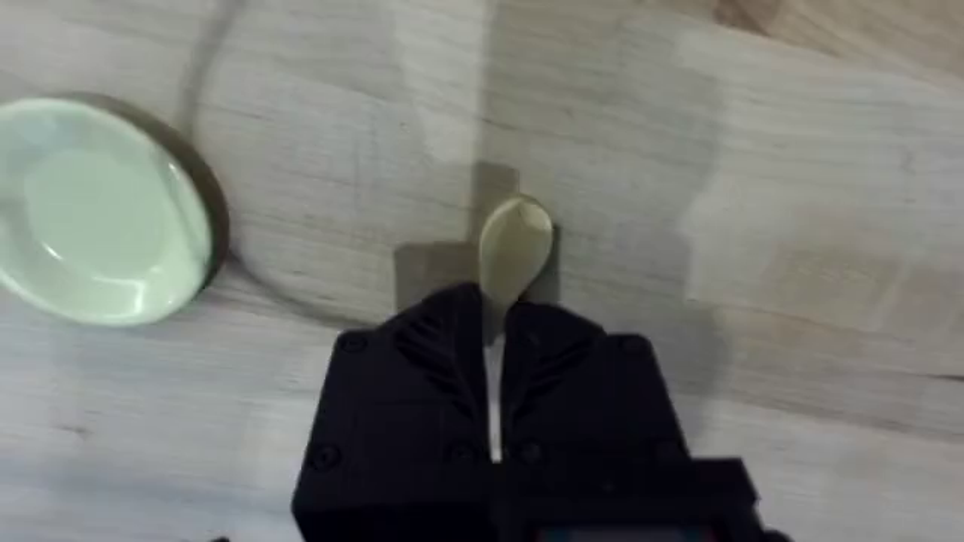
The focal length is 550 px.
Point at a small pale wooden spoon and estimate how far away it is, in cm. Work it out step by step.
Pixel: (517, 231)
Endpoints: (483, 228), (535, 276)
Apparent span = sqrt((535 - 483)**2 + (276 - 228)**2) = 71 px
Real span ~ 2.5 cm
Depth = focal length * real span / apparent span = 550 * 2.5 / 71 = 19.4 cm
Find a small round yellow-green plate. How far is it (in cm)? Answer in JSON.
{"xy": [106, 226], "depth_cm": 18.5}
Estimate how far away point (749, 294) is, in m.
0.211
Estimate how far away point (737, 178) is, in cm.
19.0
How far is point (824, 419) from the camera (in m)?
0.242
